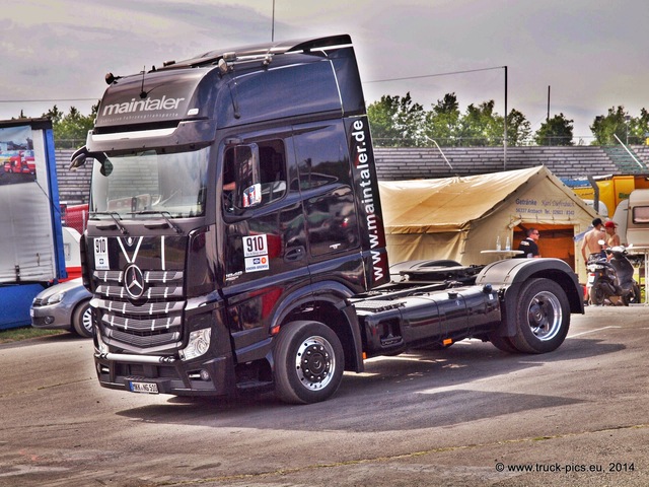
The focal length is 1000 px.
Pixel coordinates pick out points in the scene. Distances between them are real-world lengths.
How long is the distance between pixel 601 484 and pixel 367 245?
14.8 ft

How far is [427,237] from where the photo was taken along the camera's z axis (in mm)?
23438

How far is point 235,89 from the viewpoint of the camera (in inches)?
375

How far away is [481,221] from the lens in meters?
22.5

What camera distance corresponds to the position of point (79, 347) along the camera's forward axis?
16500 mm

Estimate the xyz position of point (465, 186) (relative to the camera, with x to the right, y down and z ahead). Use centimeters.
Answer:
(347, -140, 2453)

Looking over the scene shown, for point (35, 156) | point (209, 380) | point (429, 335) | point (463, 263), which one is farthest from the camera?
point (463, 263)

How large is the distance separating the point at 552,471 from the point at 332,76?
5.07 meters

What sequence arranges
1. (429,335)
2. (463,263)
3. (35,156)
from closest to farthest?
1. (429,335)
2. (35,156)
3. (463,263)

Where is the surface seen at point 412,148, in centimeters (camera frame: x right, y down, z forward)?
(530, -573, 6053)

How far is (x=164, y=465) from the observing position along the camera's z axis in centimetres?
777

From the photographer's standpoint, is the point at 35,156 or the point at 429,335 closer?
the point at 429,335

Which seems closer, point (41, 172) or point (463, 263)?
point (41, 172)

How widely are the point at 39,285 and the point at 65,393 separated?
7452 mm

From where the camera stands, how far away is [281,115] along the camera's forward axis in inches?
387

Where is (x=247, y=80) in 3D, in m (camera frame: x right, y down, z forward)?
(-0.74, -1.57, 9.64)

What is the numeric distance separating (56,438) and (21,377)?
4444 mm

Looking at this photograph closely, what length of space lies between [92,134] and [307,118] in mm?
2195

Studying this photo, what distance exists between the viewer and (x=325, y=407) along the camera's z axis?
9781 millimetres

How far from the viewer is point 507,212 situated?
74.7 ft

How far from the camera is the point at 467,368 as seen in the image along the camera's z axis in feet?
39.1

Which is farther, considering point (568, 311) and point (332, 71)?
point (568, 311)

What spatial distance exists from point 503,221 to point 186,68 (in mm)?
14033
